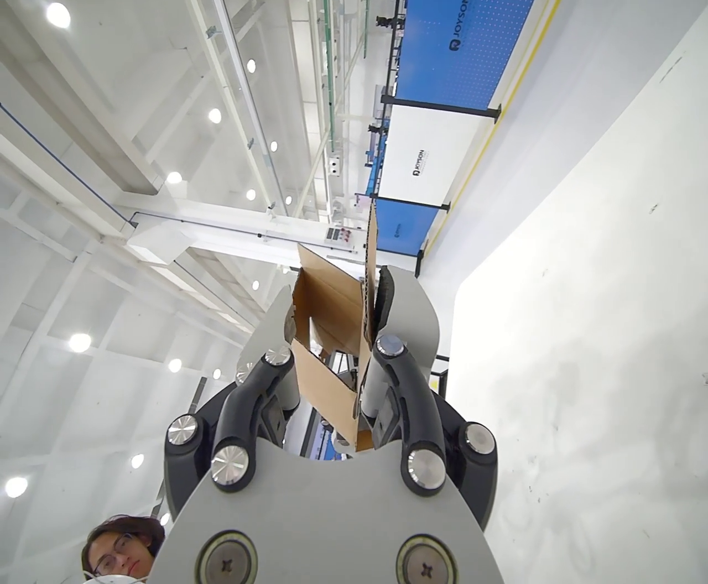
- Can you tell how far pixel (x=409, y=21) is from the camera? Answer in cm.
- Somewhere near 206.3 cm.
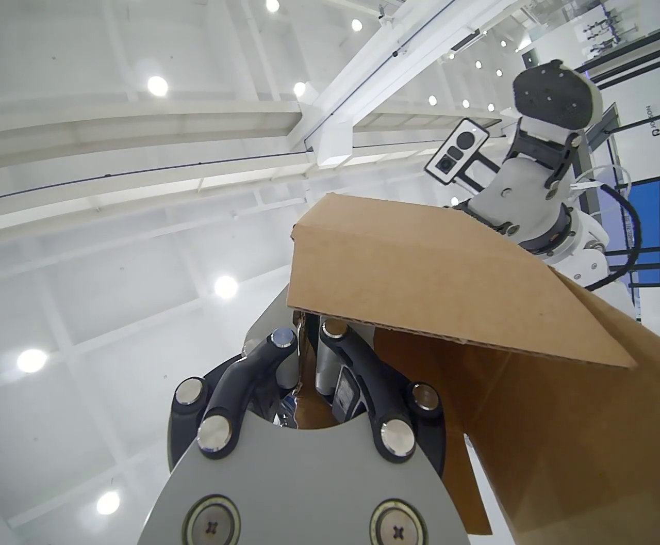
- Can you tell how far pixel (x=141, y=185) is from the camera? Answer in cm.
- Somewhere near 266.8 cm.
